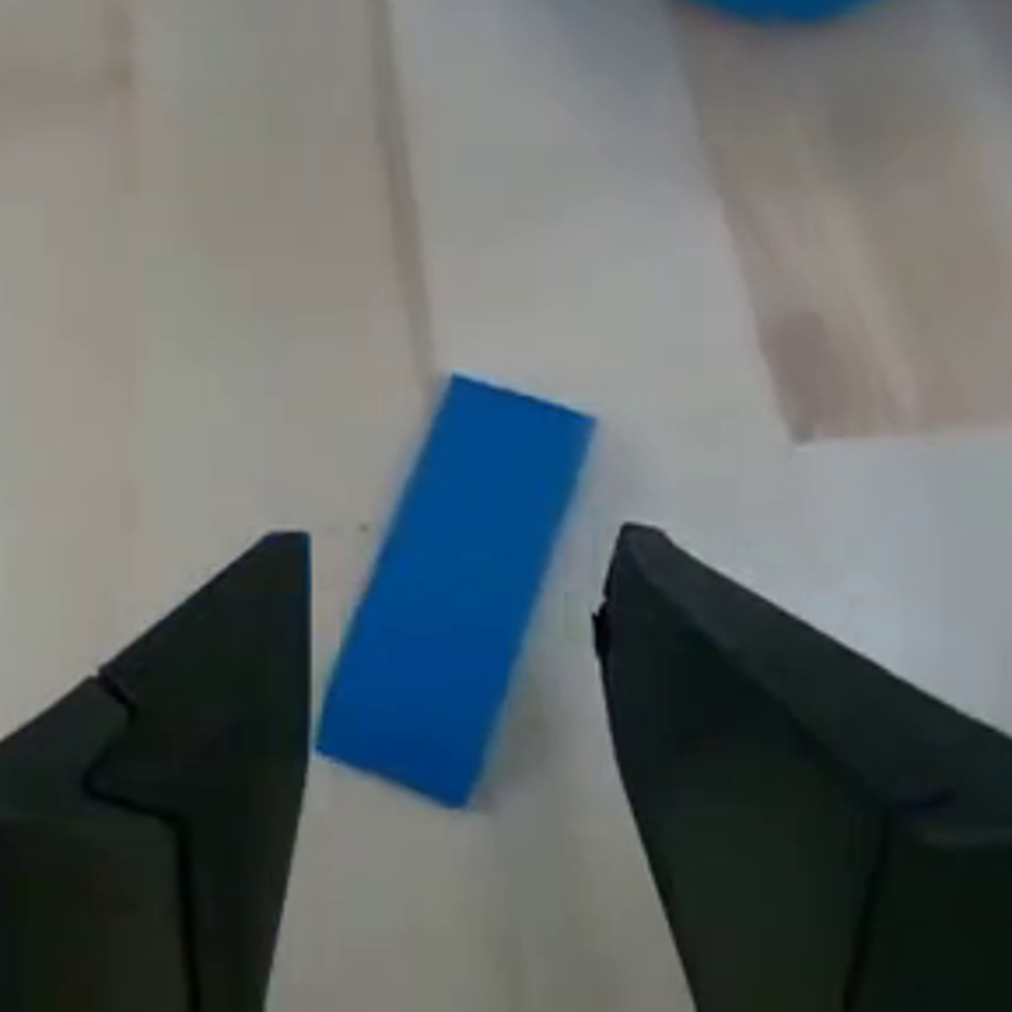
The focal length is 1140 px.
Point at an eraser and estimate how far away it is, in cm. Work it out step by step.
Position in the image: (456, 586)
Edges: (388, 780), (517, 391)
Apparent size = √((517 - 388)² + (780 - 391)²) = 410 px
Actual size ≈ 5.1 cm
Depth = focal length × actual size / apparent size = 1140 × 5.1 / 410 = 14.2 cm
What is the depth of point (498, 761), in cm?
12.9
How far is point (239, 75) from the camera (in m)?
0.188
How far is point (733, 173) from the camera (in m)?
0.165
